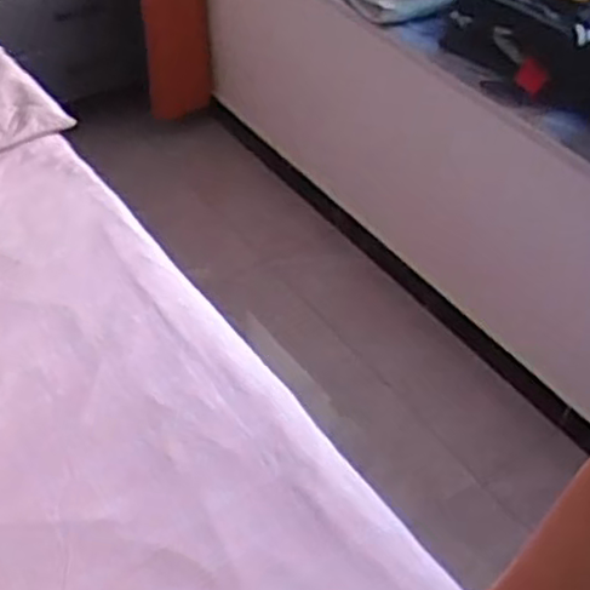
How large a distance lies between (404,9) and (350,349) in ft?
2.395

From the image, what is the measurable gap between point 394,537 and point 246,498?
0.192 metres

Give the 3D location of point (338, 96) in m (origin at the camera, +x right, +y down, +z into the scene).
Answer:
(0.098, -0.448, 1.873)

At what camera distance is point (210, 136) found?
244.1 cm

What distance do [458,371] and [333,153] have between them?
606 millimetres

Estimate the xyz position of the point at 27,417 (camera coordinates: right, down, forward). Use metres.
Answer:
(-0.376, 0.172, 1.137)

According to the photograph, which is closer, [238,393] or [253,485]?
[253,485]

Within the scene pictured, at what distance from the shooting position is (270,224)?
2383mm

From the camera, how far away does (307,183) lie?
7.227ft

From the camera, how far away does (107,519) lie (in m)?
1.005

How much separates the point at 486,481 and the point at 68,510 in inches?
37.72

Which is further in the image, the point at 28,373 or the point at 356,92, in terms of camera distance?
the point at 356,92

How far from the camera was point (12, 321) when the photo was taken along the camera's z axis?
1.282 metres

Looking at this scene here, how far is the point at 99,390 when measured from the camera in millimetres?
1172

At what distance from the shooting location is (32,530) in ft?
3.241

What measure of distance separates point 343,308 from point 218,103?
33.77 inches

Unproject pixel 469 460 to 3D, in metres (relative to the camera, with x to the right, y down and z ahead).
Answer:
(0.367, 0.350, 1.701)

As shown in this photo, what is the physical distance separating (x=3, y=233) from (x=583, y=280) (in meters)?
1.056

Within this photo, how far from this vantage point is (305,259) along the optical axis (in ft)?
6.541

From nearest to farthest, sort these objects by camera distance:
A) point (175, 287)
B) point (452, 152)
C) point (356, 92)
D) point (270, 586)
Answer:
point (270, 586) < point (175, 287) < point (452, 152) < point (356, 92)

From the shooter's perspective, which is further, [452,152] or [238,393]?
[452,152]

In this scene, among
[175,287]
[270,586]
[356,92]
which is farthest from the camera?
[356,92]

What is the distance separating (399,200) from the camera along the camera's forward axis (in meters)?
1.844
